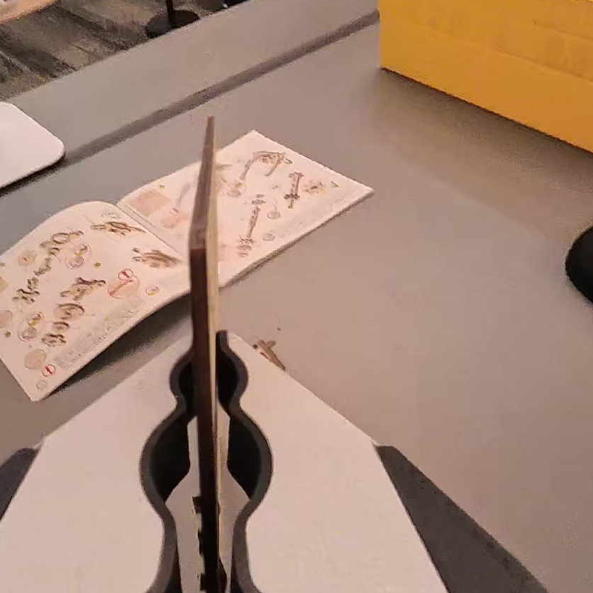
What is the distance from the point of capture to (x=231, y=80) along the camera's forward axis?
25.07 inches

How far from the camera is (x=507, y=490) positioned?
0.952 feet

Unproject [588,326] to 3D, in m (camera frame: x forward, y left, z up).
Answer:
(0.372, -0.170, -0.022)

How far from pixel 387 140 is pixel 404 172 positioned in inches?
1.98

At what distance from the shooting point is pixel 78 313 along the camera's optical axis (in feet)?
1.21

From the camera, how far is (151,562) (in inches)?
2.70

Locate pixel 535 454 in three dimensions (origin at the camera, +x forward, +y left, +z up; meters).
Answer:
(0.306, -0.121, -0.084)

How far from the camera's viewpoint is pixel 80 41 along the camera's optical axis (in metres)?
2.67

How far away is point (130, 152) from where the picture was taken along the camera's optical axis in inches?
21.18

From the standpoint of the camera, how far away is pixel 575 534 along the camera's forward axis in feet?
0.90

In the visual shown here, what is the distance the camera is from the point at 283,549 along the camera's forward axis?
73 millimetres

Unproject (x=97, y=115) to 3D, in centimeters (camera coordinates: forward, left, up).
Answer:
(59.2, 20.7, 18.0)

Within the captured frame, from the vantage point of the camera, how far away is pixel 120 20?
110.46 inches
